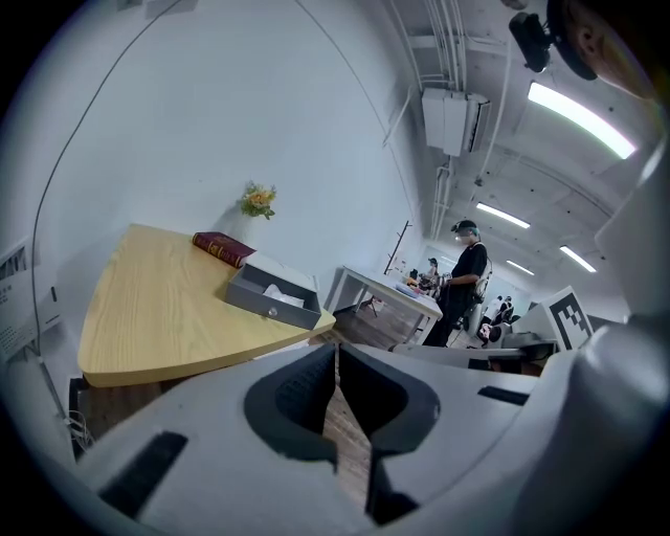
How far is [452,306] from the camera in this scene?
4.113 ft

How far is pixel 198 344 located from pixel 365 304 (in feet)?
8.863

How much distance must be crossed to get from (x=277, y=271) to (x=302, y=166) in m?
0.671

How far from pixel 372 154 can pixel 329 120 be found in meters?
0.602

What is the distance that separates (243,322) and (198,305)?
0.103 meters

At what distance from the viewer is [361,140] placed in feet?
3.458

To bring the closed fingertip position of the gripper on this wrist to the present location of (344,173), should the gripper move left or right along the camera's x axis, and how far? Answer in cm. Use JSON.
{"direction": "right", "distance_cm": 7.9}

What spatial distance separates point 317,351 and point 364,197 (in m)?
1.539

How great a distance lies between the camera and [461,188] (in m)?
2.655

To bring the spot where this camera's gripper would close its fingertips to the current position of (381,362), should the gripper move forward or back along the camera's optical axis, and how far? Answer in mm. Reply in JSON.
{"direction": "back", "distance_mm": 30}

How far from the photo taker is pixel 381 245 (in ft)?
7.305

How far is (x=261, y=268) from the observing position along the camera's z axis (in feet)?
1.434

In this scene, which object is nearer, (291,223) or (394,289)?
(291,223)

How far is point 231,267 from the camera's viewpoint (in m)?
0.491

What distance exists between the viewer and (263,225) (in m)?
0.788

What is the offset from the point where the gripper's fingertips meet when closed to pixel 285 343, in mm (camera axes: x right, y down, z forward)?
(-116, 119, 219)

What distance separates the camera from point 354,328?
6.488 feet

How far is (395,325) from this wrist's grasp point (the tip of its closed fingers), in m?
2.921

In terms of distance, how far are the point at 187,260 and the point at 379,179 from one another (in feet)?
5.576

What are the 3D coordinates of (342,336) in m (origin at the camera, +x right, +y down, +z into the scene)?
(0.108, 0.785, 1.711)

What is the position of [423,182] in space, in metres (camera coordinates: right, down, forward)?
(1.838, -1.738, 2.751)

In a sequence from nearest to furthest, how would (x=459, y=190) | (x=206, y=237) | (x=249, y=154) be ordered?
(x=206, y=237) → (x=249, y=154) → (x=459, y=190)

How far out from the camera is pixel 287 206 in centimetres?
85.2

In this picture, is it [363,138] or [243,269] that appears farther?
[363,138]

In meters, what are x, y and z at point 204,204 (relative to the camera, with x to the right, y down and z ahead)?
(-0.531, -0.261, 0.523)

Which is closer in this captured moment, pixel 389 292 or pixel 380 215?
pixel 389 292

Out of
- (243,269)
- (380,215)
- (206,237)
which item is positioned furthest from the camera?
(380,215)
